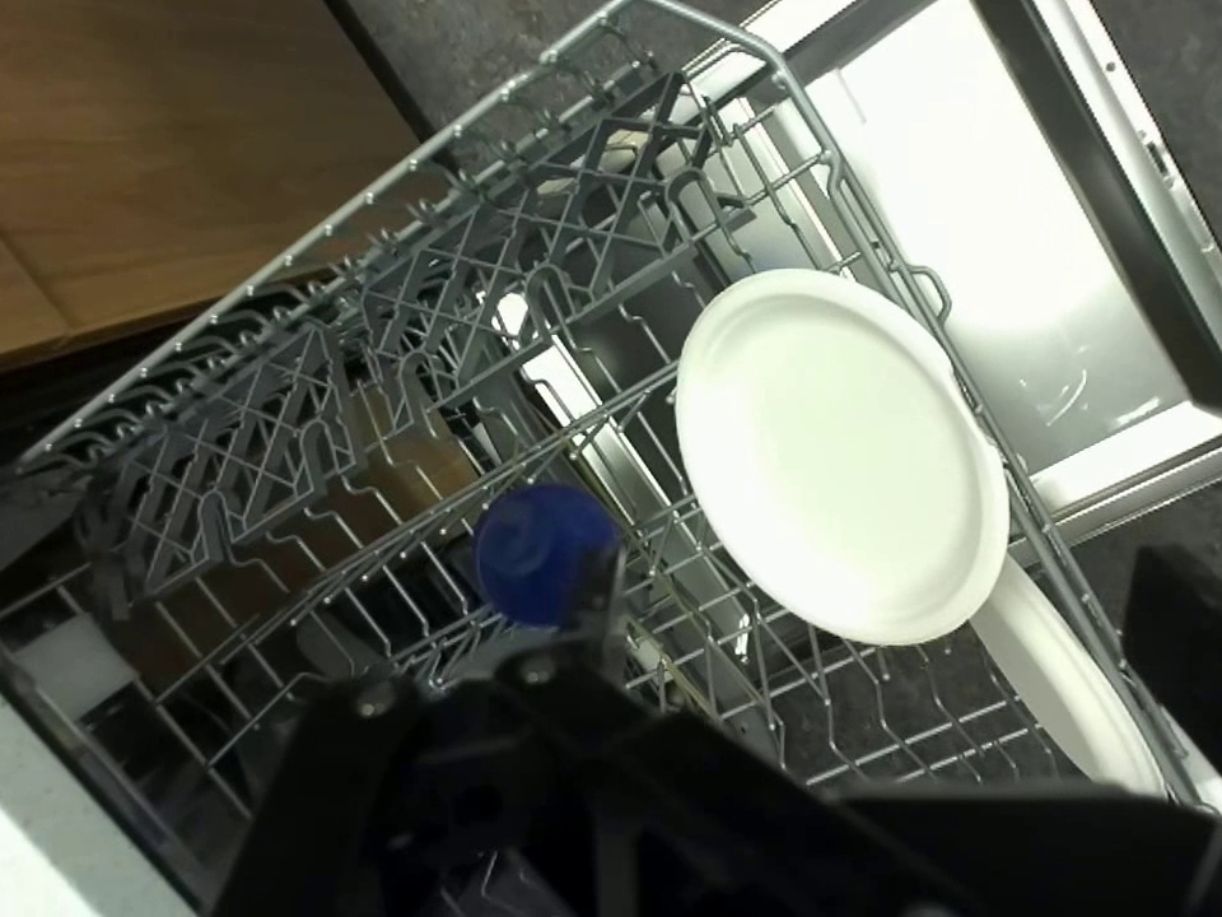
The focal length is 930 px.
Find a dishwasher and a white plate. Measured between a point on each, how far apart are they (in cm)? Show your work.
Dishwasher: at (189, 549), depth ≈ 47.3 cm
White plate: at (839, 454), depth ≈ 42.5 cm
Offset across the image ≈ 32.5 cm
Depth offset = 47.3 − 42.5 = 4.8 cm
Straight-line distance = √(offset across the image² + depth offset²) = √(32.5² + 4.8²) = 32.9 cm
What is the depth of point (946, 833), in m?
0.09
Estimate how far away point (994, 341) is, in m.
0.89
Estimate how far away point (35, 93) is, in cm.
57.3
